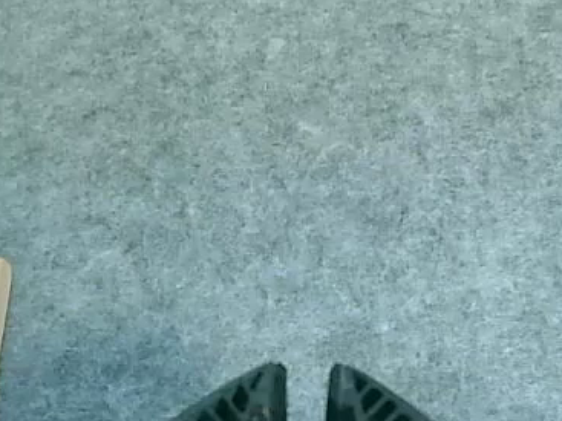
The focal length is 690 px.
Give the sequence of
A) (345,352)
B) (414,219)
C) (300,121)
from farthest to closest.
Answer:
(300,121)
(414,219)
(345,352)

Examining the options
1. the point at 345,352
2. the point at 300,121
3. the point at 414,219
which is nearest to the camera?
the point at 345,352

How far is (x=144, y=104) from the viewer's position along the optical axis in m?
0.252

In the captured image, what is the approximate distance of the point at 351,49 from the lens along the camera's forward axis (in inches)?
10.25

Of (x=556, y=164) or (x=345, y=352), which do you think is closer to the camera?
(x=345, y=352)

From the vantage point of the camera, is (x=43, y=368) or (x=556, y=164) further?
(x=556, y=164)

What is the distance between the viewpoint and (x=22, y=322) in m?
0.214

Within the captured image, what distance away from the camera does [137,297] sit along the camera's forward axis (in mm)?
216

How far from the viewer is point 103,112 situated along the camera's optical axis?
0.251 m

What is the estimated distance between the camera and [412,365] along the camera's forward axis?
7.91 inches

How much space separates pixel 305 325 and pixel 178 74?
0.352ft

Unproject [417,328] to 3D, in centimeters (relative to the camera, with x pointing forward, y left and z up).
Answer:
(20.6, -4.2, -3.6)

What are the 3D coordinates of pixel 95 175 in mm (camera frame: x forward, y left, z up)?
(238, 62, 12)

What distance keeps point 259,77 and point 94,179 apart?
0.227ft

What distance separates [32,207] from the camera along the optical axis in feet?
0.766

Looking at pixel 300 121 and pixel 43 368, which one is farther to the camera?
pixel 300 121

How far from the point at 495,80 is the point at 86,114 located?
147 mm

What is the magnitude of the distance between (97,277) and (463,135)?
0.432ft

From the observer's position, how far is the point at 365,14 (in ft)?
0.881

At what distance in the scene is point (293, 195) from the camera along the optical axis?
23.1 cm

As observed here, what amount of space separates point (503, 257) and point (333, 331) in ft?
0.197

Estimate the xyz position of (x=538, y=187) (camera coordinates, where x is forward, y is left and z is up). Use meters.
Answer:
(0.228, -0.087, 0.008)
